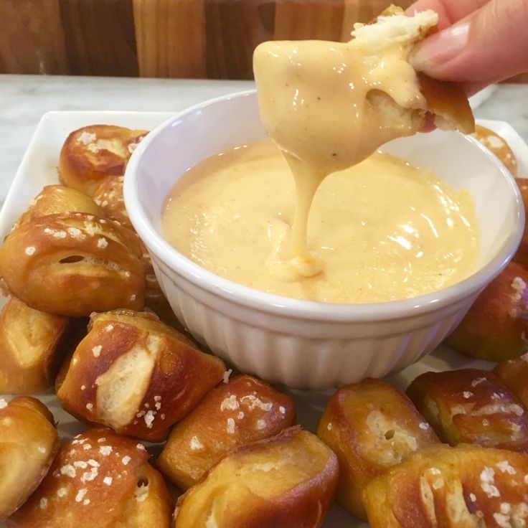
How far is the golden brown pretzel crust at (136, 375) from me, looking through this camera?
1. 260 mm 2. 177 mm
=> 1. 260 mm
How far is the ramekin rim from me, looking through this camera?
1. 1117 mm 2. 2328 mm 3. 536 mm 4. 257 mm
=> 4. 257 mm
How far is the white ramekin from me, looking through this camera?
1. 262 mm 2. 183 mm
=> 1. 262 mm
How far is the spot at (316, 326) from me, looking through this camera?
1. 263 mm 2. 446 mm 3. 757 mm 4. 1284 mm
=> 1. 263 mm
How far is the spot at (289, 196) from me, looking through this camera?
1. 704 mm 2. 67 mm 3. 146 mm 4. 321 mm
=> 4. 321 mm
